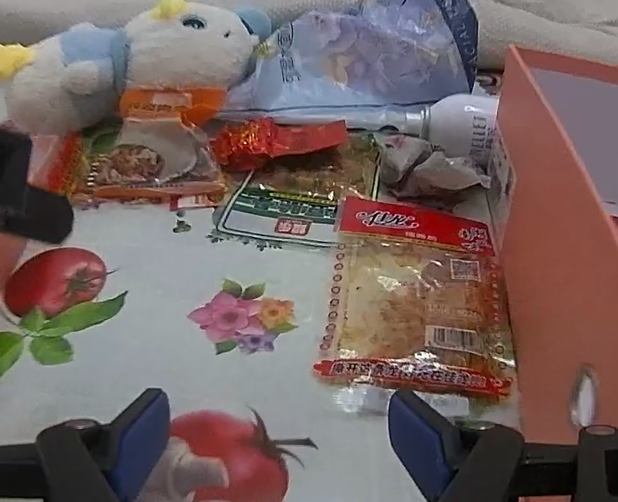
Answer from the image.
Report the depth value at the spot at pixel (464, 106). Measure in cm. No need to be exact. 41
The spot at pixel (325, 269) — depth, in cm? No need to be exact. 34
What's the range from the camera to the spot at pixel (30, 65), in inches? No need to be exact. 16
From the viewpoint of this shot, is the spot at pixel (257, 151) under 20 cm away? No.
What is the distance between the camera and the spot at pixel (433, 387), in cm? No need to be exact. 26
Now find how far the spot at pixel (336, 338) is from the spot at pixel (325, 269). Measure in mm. 60
